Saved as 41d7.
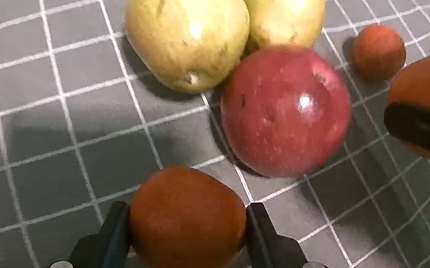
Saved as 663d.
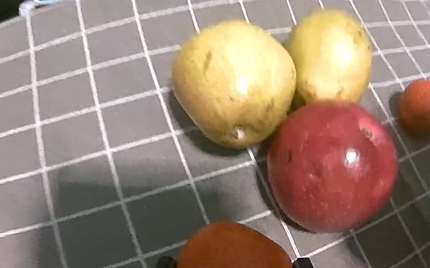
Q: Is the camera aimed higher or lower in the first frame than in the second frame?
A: lower
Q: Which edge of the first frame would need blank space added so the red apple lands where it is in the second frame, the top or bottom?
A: top
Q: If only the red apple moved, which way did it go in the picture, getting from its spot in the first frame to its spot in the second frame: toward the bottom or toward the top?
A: toward the bottom
